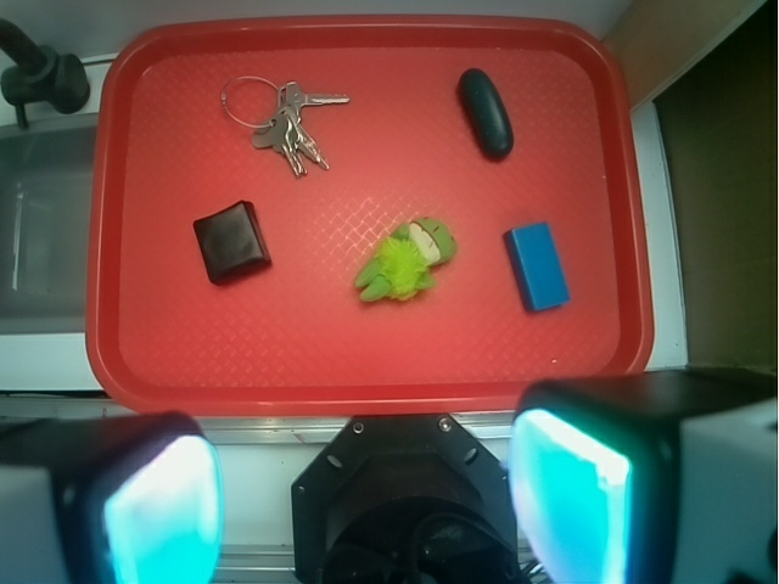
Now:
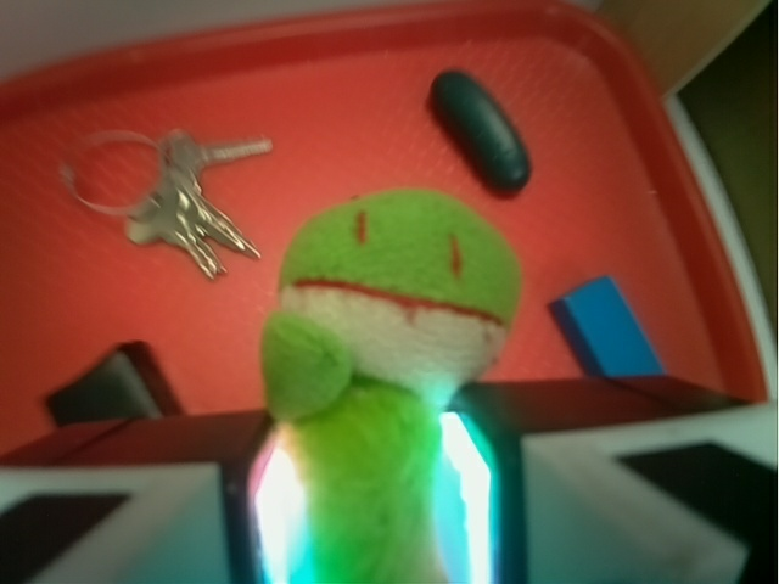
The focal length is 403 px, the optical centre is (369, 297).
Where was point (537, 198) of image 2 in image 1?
[516, 165]
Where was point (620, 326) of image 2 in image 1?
[544, 255]
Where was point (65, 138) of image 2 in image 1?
[220, 72]
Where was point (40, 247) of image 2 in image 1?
[198, 138]
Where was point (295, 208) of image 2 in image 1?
[355, 143]
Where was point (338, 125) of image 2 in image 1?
[394, 94]
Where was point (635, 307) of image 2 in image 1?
[566, 251]
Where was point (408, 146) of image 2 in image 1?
[436, 115]
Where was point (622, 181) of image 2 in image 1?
[584, 165]
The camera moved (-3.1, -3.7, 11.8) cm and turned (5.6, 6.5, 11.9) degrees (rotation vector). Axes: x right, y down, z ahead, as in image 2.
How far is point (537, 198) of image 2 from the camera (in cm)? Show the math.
Same point in image 1: (516, 165)
Lens distortion: small
With the camera's turn undone = (516, 165) rotated by (-5.6, -6.5, -11.9) degrees = (439, 189)
Shift in x = 439 - 537 = -98 px
Pixels from centre = 439 - 369 = 70 px
Depth = (focal length * move right - pixels from centre * move ahead) / shift = (403 * (-3.1) - 70 * 11.8) / (-98) = (-1249.3 - 826) / (-98) = -2075.3 / (-98) = 21.2 cm
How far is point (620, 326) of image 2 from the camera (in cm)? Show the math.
Same point in image 1: (544, 255)
Lens distortion: small
With the camera's turn undone = (544, 255) rotated by (-5.6, -6.5, -11.9) degrees = (483, 266)
Shift in x = 483 - 620 = -137 px
Pixels from centre = 483 - 369 = 114 px
Depth = (focal length * move right - pixels from centre * move ahead) / shift = (403 * (-3.1) - 114 * 11.8) / (-137) = (-1249.3 - 1345.2) / (-137) = -2594.5 / (-137) = 18.9 cm
